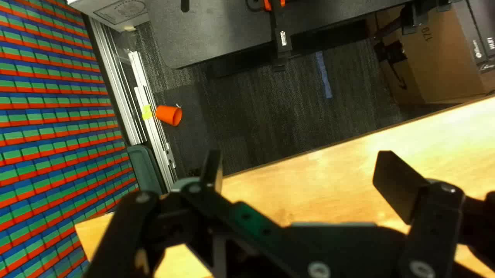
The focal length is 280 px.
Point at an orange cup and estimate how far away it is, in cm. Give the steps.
Pixel: (169, 113)
Edges: (156, 110), (181, 118)
Size in pixels = sqrt((181 - 156)^2 + (118 - 110)^2) = 26 px
Real size: about 11.3 cm
Distance = focal length * real size / size in pixels = 280 * 11.3 / 26 = 121.7 cm
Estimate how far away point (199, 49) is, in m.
0.451
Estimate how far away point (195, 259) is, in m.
0.493
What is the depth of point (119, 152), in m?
1.128
